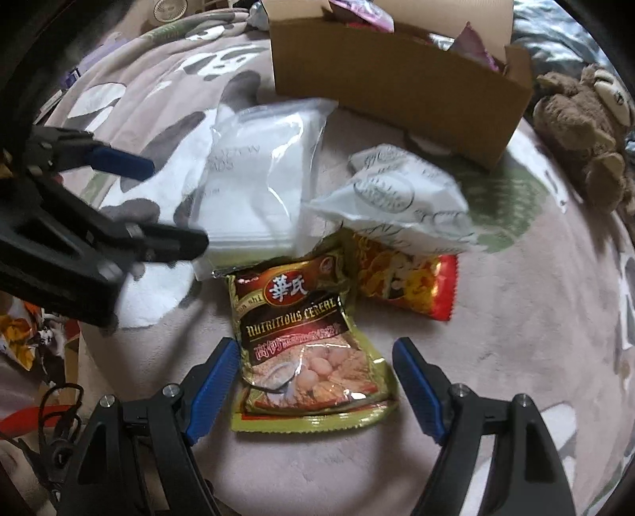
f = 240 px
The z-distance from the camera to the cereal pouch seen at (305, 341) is 12 centimetres.
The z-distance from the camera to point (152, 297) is 14 centimetres.
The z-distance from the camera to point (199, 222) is 13 centimetres.
